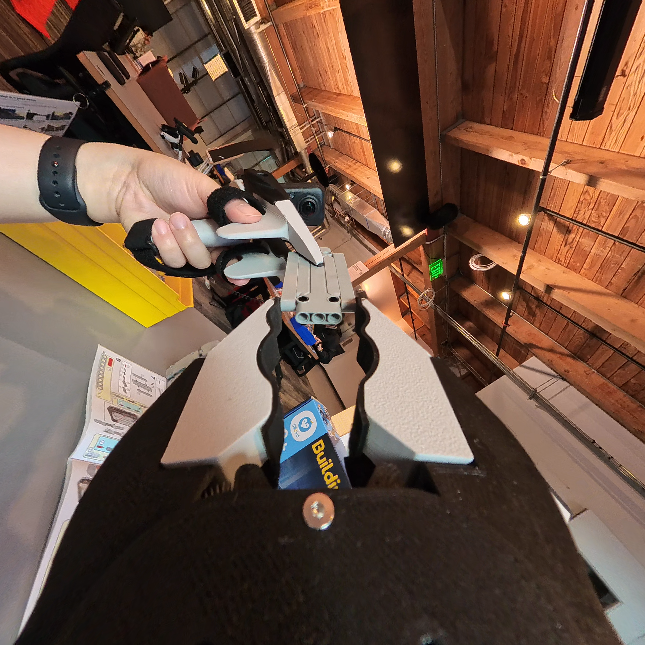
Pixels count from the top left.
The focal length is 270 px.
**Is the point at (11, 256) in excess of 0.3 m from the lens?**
yep

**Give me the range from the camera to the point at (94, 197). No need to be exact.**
approx. 0.2 m

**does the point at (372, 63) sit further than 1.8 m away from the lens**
yep

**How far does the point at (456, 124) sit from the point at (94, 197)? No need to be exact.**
approx. 3.8 m

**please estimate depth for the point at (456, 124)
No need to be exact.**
approx. 2.9 m

